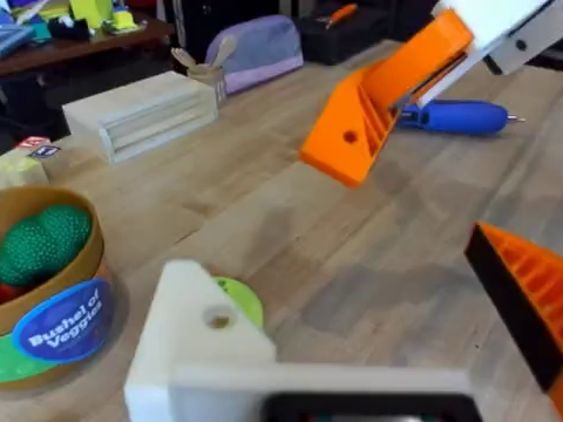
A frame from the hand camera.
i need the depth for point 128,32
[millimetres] 1529
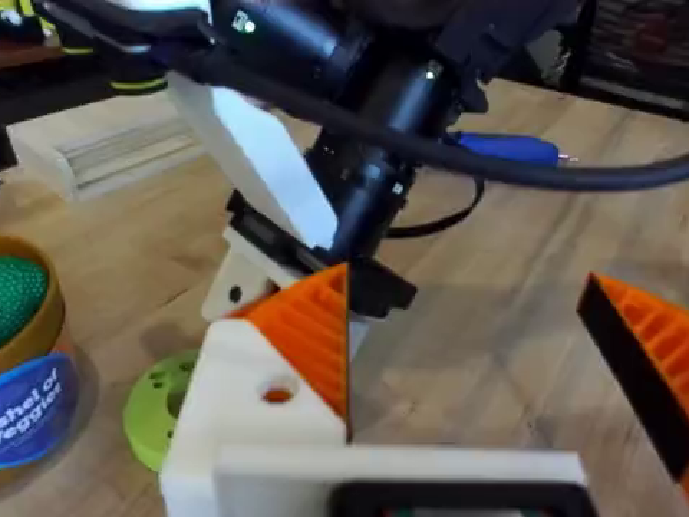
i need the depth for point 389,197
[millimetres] 262
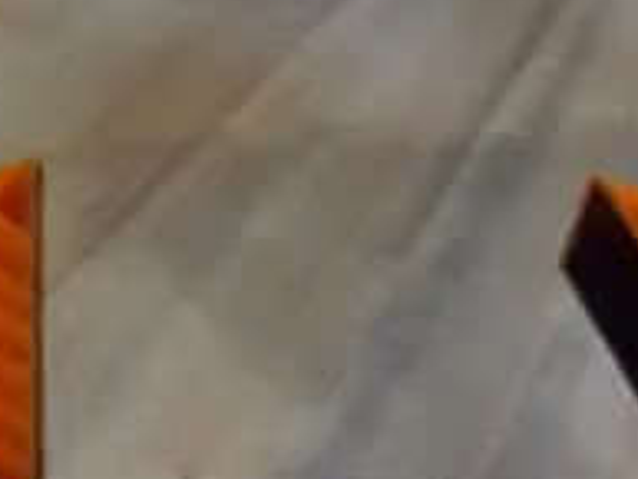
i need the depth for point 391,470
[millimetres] 382
